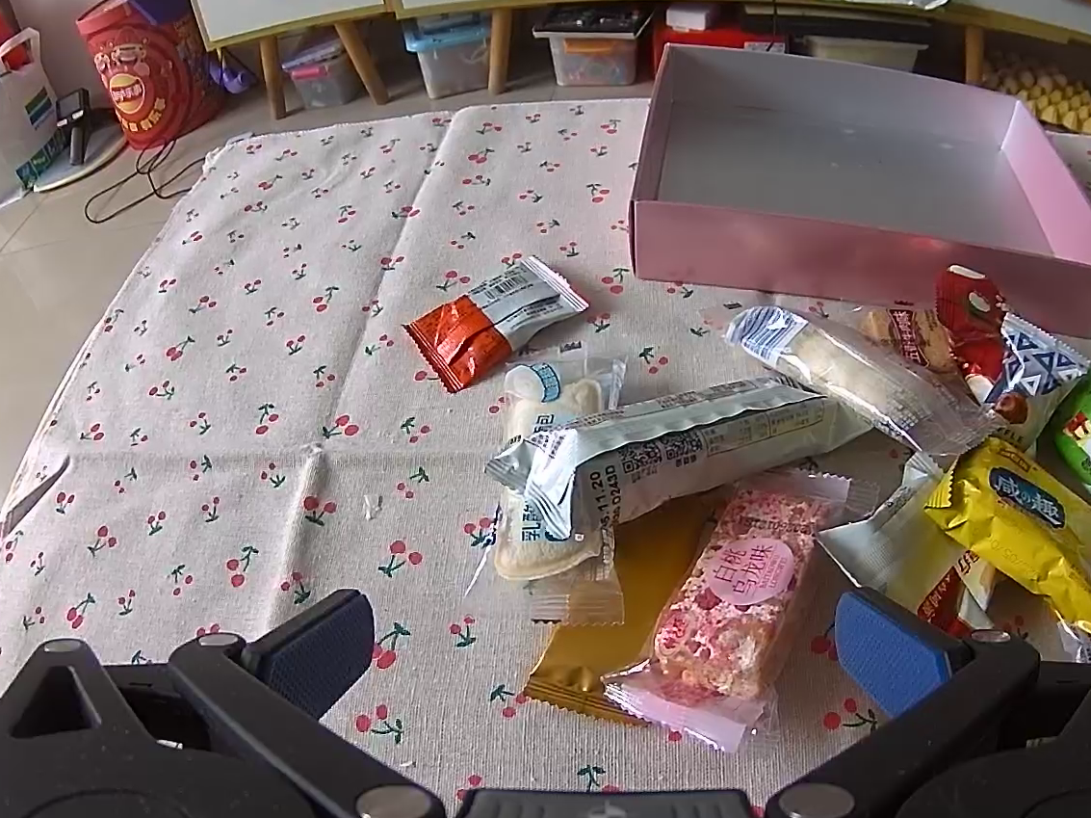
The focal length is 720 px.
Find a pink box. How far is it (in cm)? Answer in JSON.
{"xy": [789, 174], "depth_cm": 39.9}
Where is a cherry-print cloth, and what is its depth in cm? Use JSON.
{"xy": [248, 444], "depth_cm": 29.4}
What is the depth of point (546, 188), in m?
0.399
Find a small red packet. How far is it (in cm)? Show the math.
Position in the image: (467, 335)
Edges: (427, 361), (560, 275)
Span in the image = √((560 − 427)² + (361 − 275)²) = 158 px
Actual span ≈ 7.5 cm
Depth = focal length × actual span / span in the image = 720 × 7.5 / 158 = 34.2 cm
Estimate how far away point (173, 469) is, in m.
0.288
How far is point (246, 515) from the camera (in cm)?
27.1
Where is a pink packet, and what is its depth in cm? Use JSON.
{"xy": [724, 636], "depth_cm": 19.6}
